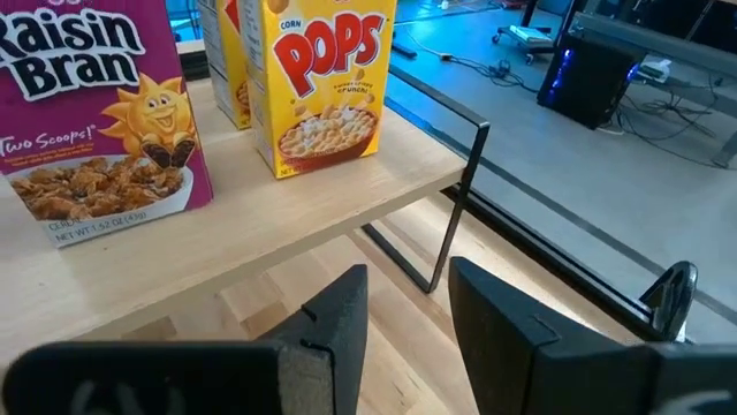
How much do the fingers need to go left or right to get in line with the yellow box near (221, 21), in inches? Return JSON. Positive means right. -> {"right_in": -3.9}
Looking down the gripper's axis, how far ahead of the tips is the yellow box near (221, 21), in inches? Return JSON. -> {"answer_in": 5.7}
